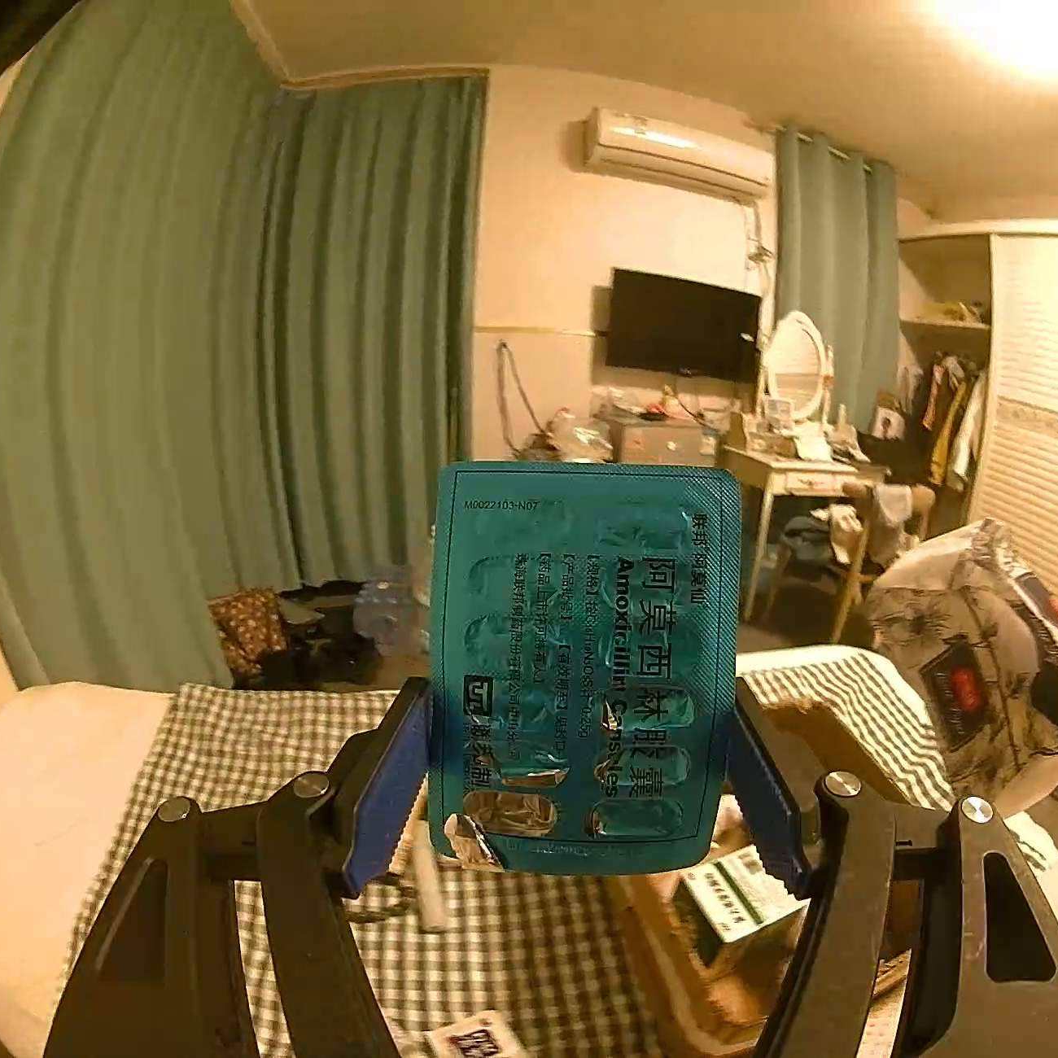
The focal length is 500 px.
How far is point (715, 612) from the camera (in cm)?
10.1
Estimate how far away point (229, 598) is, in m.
1.471
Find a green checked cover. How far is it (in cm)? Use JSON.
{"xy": [285, 758], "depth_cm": 46.6}
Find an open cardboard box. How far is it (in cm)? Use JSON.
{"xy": [659, 937], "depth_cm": 24.2}
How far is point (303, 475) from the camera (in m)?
1.879
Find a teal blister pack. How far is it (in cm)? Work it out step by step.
Position in the image: (586, 652)
Endpoints: (432, 663), (734, 673)
Span in pixels = √((734 − 432)² + (673 − 663)²) = 302 px
True span ≈ 6.5 cm
Depth = focal length × true span ÷ span in pixels = 500 × 6.5 ÷ 302 = 10.8 cm
